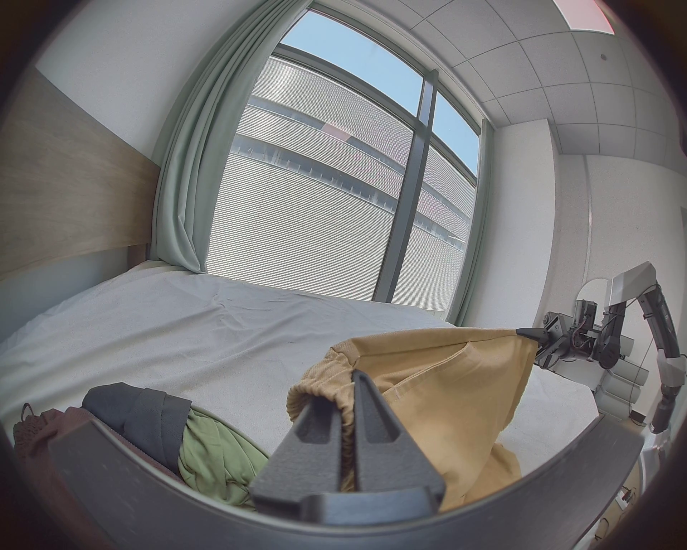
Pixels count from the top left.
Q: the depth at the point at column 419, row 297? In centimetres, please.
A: about 169.5 centimetres
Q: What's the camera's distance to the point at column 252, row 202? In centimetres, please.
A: about 97.4 centimetres
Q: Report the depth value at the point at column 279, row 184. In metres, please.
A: about 1.029 metres
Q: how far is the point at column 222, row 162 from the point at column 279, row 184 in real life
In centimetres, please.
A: about 36.3 centimetres
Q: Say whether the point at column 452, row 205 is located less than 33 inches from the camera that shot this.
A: nope
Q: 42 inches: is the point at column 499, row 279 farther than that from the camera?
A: yep
